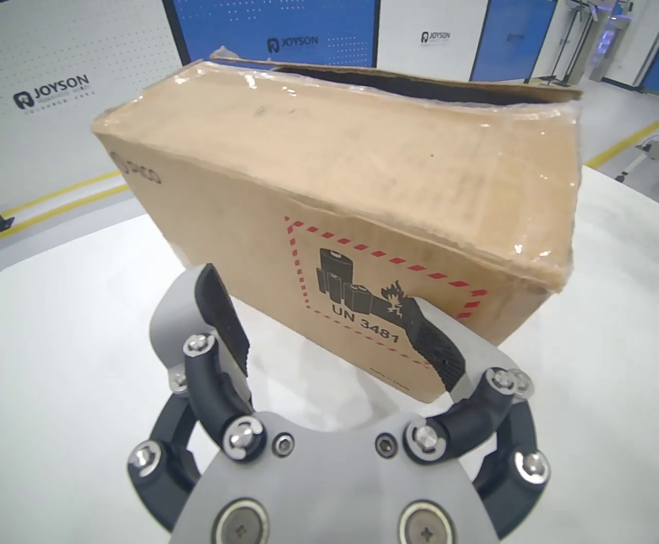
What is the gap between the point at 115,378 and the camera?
216 millimetres

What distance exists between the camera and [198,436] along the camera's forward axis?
0.622ft

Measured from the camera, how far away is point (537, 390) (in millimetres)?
206

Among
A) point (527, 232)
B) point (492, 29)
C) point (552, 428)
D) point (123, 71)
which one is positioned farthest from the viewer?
point (492, 29)

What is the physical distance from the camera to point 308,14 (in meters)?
1.602

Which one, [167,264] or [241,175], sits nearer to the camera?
[241,175]

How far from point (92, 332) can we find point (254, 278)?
0.209 m

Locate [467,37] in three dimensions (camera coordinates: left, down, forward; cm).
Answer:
(-133.3, -240.3, 231.9)

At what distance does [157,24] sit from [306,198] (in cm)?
206.6

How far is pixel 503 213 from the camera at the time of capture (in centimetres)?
9.4

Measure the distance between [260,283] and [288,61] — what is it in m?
2.222

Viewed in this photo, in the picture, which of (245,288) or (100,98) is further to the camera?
(100,98)

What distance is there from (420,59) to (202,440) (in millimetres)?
3132

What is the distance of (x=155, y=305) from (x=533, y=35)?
4.692m

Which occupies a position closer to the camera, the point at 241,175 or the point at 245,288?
the point at 241,175

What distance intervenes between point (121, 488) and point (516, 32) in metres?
4.430

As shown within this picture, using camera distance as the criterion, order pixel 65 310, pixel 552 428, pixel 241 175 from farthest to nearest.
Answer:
pixel 65 310 > pixel 552 428 > pixel 241 175

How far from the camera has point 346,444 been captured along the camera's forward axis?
60 mm

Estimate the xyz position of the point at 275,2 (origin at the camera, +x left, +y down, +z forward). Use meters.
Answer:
(0.402, -1.751, 1.469)

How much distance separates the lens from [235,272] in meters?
0.207

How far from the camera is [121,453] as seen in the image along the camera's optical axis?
0.179 meters

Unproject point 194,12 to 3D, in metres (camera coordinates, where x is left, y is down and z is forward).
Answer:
(0.836, -1.527, 1.308)

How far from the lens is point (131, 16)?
46.35 inches
